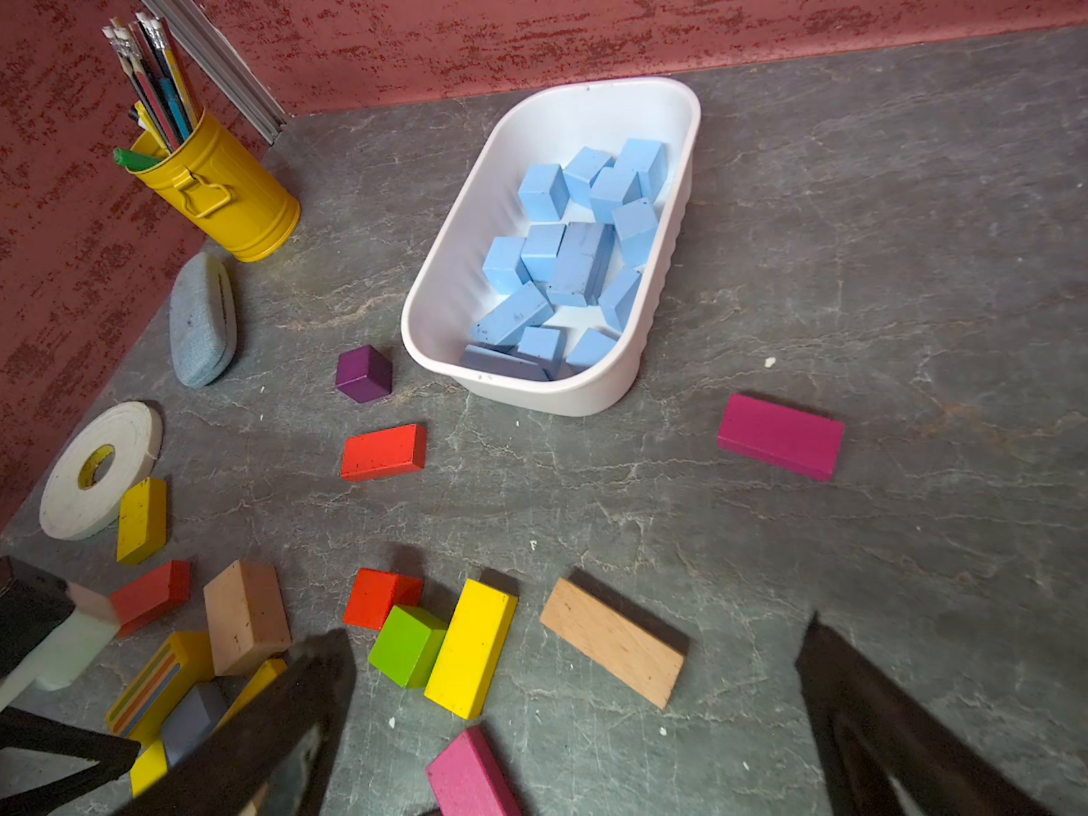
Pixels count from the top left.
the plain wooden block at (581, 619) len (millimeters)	73
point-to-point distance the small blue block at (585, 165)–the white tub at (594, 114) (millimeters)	39
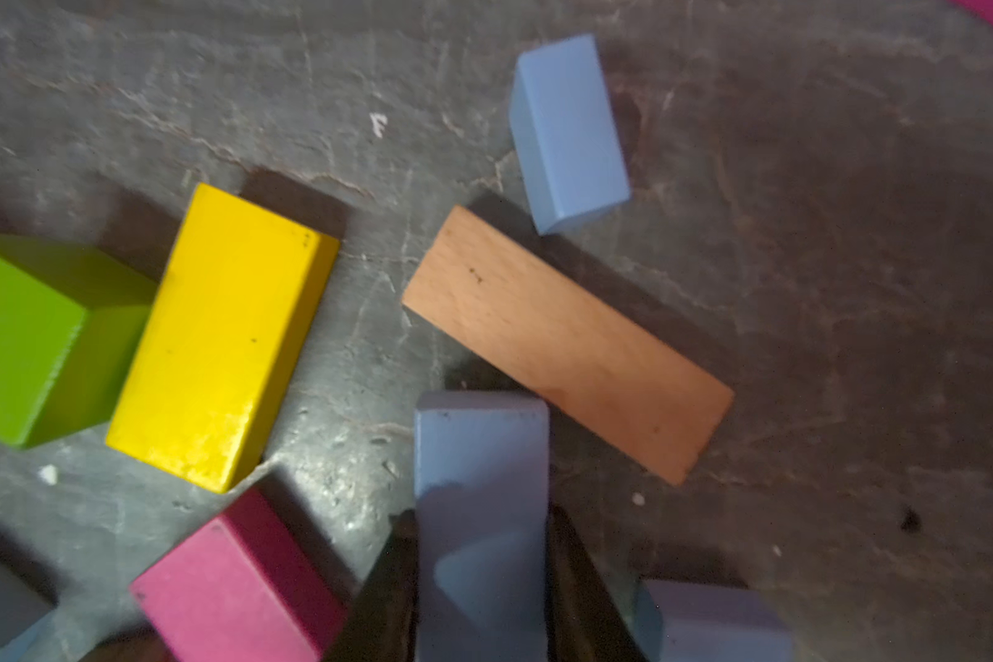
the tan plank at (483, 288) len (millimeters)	74
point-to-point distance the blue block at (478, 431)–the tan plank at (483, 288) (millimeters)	29
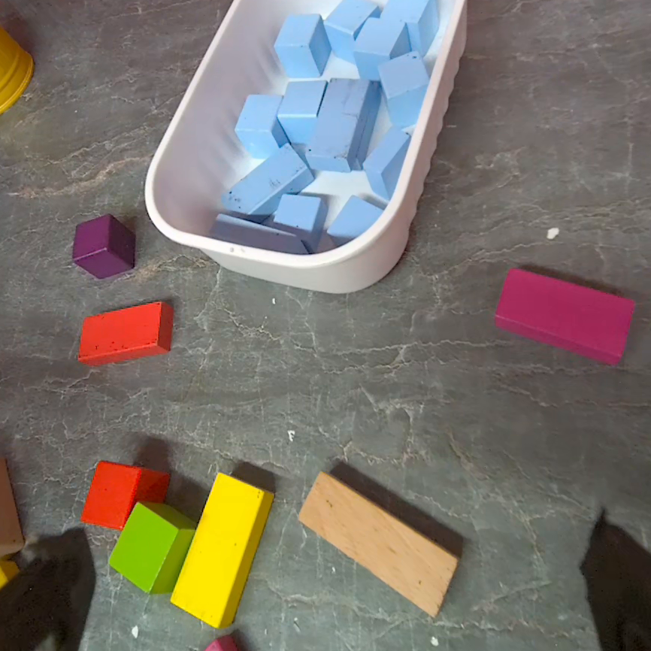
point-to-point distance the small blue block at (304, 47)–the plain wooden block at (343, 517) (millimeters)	294
